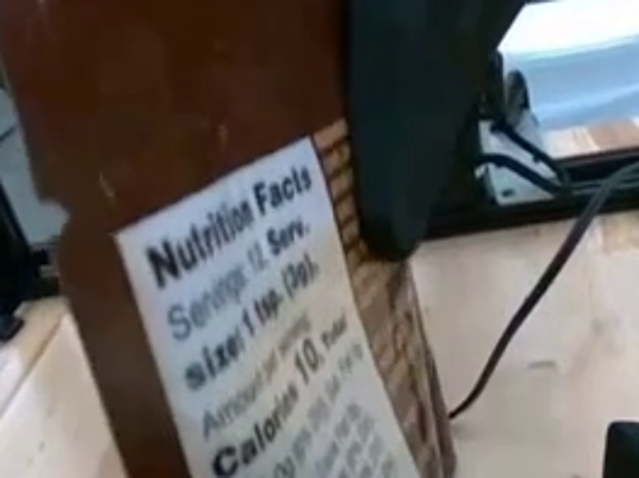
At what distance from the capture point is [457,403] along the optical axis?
425mm

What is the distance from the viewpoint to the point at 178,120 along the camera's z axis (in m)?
0.064

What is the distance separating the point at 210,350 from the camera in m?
0.063

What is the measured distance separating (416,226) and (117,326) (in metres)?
0.058

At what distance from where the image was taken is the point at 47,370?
55.7 cm

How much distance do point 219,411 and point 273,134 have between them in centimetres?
2.9

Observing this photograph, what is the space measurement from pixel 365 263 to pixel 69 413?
450mm

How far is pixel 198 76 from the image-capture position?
67mm

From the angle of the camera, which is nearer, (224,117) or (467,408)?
(224,117)

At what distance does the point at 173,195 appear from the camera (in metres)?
0.062

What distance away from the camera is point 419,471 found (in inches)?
3.81

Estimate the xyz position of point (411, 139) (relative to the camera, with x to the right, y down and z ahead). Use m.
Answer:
(0.012, -0.013, 0.105)

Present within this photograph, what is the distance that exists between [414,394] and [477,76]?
5.6 cm

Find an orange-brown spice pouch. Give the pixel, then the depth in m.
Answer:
[263,433], 0.068 m

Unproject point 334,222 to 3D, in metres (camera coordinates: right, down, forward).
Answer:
(0.002, -0.002, 0.091)

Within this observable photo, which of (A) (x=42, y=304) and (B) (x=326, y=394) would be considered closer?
(B) (x=326, y=394)

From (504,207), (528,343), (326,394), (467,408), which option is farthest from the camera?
(504,207)

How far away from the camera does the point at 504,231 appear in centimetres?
58.9
